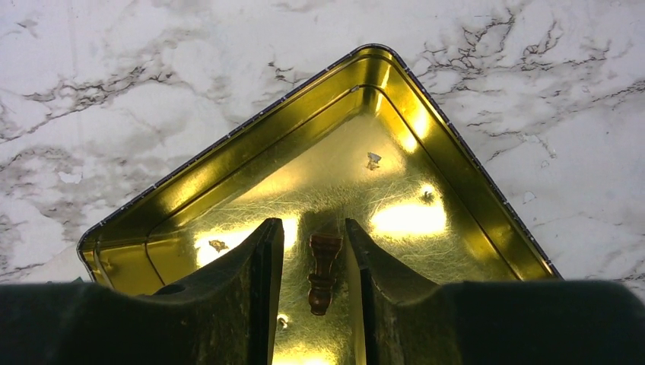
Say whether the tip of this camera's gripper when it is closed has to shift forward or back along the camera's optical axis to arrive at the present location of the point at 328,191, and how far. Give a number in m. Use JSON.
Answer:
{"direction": "forward", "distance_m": 0.041}

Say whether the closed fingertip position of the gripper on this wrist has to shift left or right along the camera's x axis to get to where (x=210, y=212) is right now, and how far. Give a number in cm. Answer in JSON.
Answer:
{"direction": "left", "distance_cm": 6.2}

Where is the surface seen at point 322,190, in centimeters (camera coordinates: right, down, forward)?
(-0.1, 0.3, 19.1)

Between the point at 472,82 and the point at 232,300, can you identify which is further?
the point at 472,82

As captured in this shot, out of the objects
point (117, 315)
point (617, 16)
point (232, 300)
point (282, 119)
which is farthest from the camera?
point (617, 16)

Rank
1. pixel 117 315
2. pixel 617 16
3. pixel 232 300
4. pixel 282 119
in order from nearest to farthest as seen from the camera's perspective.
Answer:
pixel 117 315
pixel 232 300
pixel 282 119
pixel 617 16

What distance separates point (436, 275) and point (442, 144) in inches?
2.91

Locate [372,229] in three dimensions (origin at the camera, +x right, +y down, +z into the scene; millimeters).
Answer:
(27, 25, 187)

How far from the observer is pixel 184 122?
0.670 ft

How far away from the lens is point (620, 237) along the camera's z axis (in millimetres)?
180

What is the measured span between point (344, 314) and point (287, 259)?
1.74 inches

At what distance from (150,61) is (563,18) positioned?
25.4cm

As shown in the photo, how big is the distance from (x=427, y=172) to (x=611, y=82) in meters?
0.119

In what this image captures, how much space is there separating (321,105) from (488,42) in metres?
0.108

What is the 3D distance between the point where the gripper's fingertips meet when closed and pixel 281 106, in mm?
56

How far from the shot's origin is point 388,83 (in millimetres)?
170

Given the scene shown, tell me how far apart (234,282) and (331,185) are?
0.117 m

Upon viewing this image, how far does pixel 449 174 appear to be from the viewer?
17.6 centimetres

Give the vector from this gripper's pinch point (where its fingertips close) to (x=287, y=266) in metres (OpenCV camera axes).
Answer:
(-0.015, 0.028, 0.039)

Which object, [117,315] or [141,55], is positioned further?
[141,55]

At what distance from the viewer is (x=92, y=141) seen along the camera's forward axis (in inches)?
8.18

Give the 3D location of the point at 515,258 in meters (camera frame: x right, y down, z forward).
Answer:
(0.094, 0.037, 0.162)

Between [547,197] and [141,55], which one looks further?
[141,55]

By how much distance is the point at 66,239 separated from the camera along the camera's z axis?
0.203 meters

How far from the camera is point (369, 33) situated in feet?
0.658

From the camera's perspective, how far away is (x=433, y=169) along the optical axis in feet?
0.611

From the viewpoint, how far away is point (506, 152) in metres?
0.189
